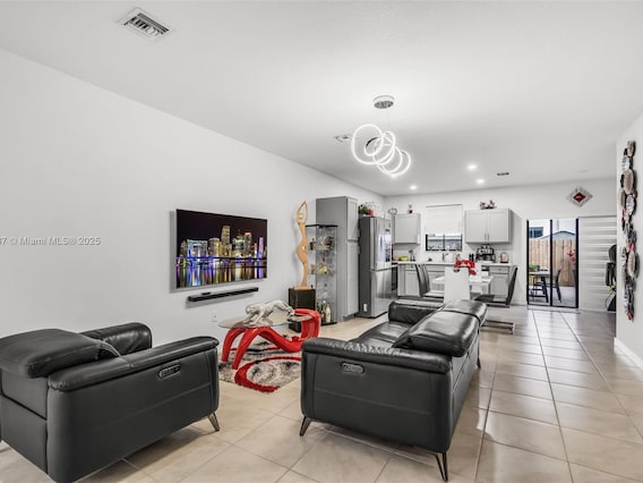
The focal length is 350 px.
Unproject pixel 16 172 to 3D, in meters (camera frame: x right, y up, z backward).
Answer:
(-2.29, 0.51, -2.60)

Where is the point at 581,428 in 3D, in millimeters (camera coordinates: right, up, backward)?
(1866, -1338, -2549)

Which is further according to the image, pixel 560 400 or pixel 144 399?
pixel 560 400

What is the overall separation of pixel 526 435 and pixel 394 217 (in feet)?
23.7

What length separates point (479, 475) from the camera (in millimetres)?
2005

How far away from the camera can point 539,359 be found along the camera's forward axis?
13.5ft

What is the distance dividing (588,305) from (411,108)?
261 inches

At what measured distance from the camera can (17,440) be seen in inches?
76.0

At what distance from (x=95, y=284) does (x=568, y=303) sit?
29.9ft

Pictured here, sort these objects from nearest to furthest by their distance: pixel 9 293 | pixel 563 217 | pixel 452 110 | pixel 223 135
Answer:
1. pixel 9 293
2. pixel 452 110
3. pixel 223 135
4. pixel 563 217

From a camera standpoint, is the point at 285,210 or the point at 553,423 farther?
the point at 285,210

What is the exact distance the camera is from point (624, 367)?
380 cm

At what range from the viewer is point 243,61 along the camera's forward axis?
8.85ft

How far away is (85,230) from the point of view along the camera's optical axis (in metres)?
3.01

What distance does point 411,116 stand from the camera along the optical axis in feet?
12.4

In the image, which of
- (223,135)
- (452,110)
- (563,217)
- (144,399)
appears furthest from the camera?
(563,217)

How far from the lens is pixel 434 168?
6.26 meters

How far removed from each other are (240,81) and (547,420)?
3653 mm

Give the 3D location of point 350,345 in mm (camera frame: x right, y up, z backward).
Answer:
(184, -664, -2257)

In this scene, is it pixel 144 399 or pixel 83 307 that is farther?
pixel 83 307

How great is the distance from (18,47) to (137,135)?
1.06 metres

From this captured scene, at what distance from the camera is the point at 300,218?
5.70m

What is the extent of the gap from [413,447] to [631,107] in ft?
12.8
